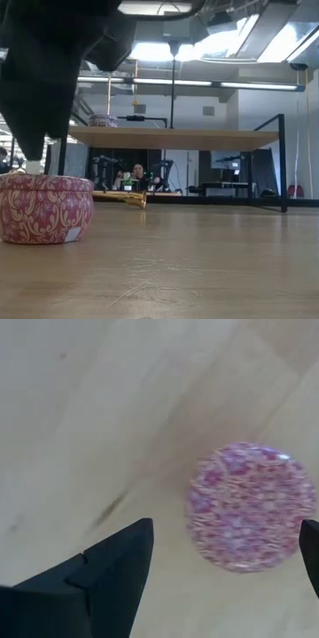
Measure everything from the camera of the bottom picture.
### how far sideways is the pink patterned tin @ (x=251, y=506) from the tool tip
Right 1.2 centimetres.

